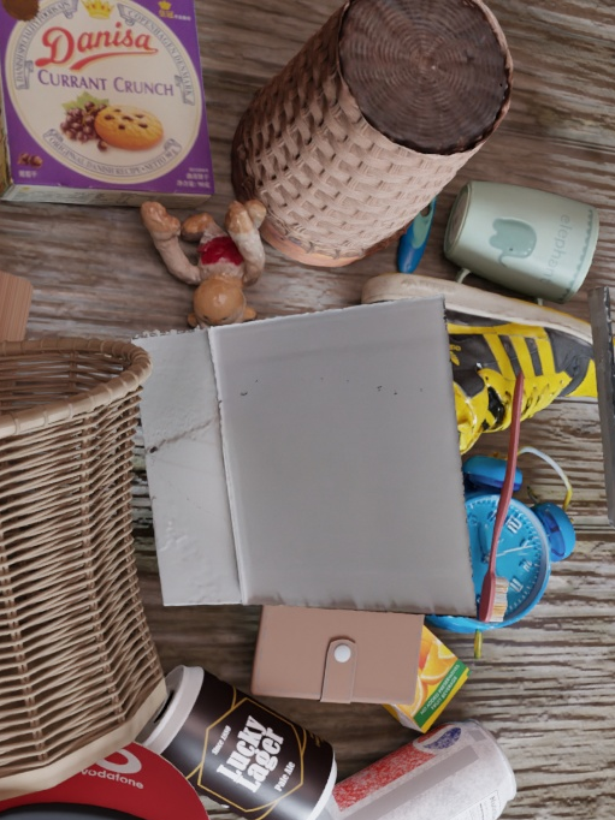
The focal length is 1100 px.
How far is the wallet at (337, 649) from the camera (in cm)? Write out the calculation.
Edges: (255, 651), (419, 662)
True size ≈ 11.5 cm
Size in the image = sqrt((419 - 255)^2 + (662 - 651)^2) = 164 px
Distance from the camera = focal length * true size / size in the image = 1100 * 11.5 / 164 = 77.1 cm
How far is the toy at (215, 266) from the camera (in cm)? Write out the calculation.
Edges: (140, 214), (265, 214)
True size ≈ 8.9 cm
Size in the image = 265 - 140 = 125 px
Distance from the camera = focal length * true size / size in the image = 1100 * 8.9 / 125 = 78.3 cm
